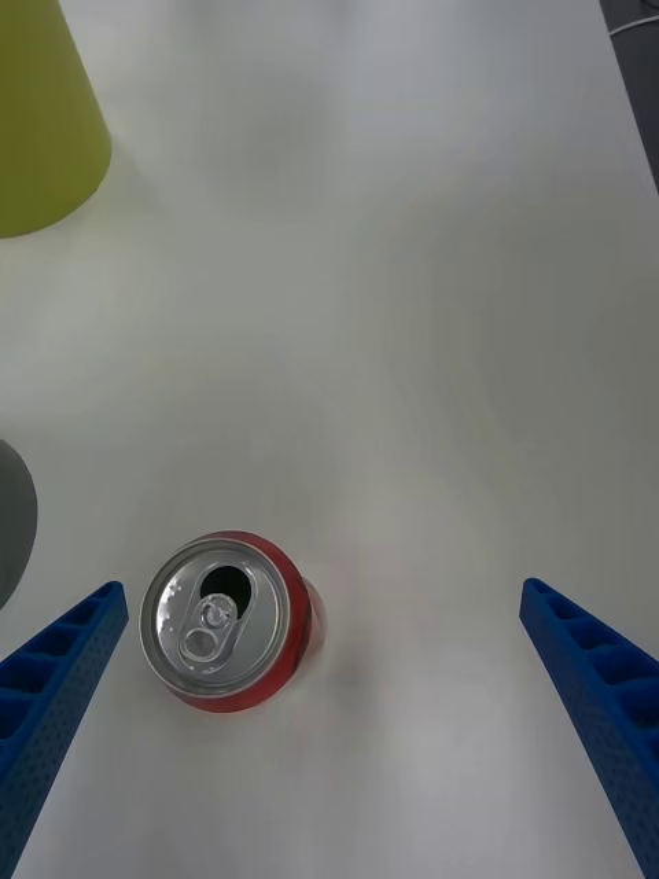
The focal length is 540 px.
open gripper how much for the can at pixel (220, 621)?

6.1 cm.

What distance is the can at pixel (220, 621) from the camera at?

19.2 cm.

